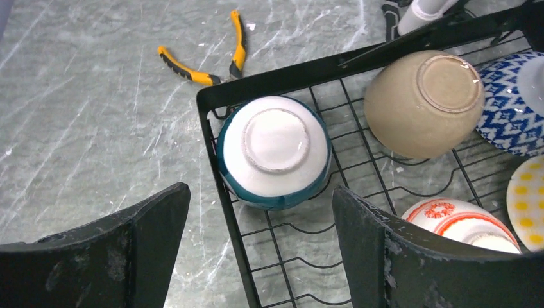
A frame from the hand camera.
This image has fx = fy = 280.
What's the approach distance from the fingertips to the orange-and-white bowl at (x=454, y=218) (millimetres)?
31 millimetres
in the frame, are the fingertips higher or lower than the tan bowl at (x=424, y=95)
lower
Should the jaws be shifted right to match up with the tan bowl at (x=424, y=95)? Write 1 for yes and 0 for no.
1
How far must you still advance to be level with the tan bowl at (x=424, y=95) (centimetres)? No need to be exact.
12 centimetres
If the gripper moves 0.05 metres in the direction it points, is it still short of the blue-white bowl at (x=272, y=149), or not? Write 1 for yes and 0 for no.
1
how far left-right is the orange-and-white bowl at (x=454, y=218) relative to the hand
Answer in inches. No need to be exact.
right by 7 inches
